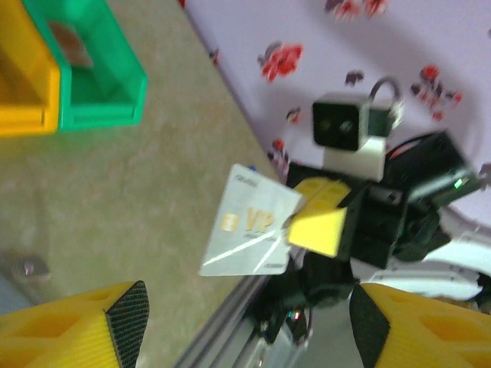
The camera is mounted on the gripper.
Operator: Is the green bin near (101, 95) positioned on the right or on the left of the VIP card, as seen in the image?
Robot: left
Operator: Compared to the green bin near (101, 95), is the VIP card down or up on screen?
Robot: down
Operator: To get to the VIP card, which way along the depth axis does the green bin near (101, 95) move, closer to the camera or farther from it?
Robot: closer
